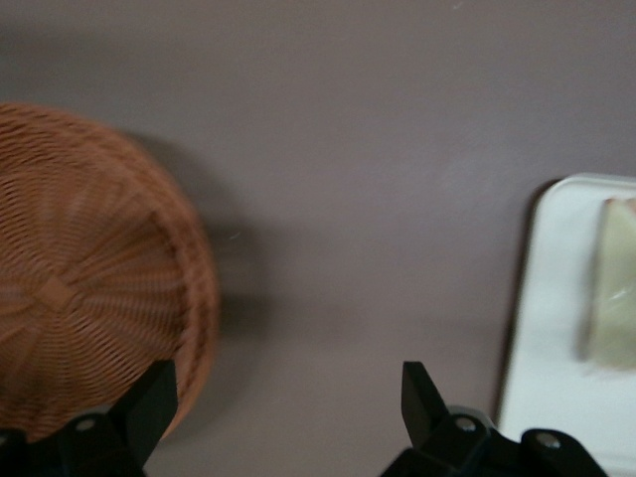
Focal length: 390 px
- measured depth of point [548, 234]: 33.3 cm.
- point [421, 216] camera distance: 33.3 cm.
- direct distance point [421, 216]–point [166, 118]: 23.4 cm.
